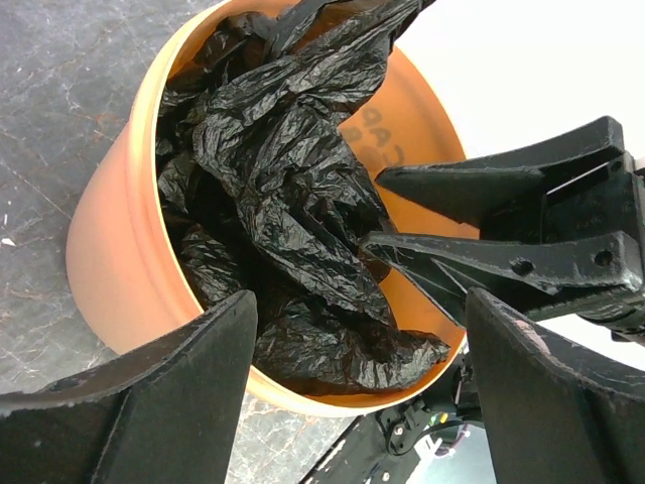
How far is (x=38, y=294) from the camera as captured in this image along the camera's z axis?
0.352m

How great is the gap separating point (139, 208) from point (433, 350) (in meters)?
0.162

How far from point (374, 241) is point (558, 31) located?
0.545 meters

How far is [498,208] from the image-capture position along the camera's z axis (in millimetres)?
237

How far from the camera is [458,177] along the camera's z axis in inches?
8.85

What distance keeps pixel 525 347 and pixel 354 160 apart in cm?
15.6

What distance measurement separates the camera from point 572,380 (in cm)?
7.0

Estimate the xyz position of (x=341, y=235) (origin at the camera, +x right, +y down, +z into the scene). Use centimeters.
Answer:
(1.0, -0.3, 23.4)

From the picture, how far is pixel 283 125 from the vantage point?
8.44 inches

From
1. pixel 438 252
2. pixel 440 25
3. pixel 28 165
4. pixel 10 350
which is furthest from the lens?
pixel 440 25

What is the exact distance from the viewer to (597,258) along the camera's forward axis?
0.549ft

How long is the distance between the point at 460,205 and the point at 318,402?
131mm

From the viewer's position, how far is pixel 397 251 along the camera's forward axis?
22.0 cm

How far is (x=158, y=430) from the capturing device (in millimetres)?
81

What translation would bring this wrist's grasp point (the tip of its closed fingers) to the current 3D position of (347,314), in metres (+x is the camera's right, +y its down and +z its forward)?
(0.001, 0.020, 0.087)

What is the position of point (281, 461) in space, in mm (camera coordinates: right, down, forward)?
(-41, 224, 448)

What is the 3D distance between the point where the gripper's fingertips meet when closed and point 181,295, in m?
0.076

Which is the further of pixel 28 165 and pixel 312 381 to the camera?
pixel 28 165

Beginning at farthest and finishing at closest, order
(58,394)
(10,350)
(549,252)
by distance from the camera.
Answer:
(10,350) → (549,252) → (58,394)

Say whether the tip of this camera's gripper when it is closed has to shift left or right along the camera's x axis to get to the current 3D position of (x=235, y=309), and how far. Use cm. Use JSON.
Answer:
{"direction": "left", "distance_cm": 3.8}

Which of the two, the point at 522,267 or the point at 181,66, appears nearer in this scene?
the point at 522,267

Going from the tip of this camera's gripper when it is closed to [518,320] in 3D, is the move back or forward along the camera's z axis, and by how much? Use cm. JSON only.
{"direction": "back", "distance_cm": 4.2}

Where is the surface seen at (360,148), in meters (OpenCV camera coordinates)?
(0.030, -0.073, 0.343)

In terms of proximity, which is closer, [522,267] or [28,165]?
[522,267]

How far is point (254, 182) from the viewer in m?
0.216

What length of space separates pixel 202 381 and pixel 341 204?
5.70 inches

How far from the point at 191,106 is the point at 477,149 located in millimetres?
598
